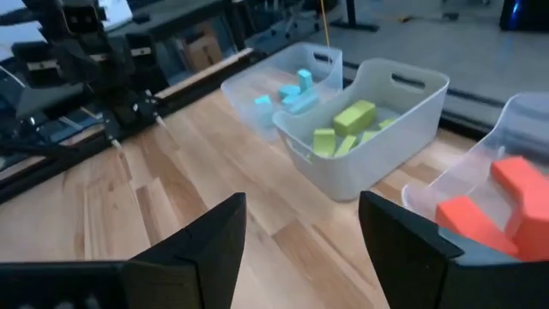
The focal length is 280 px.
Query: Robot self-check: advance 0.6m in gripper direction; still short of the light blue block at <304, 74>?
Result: no
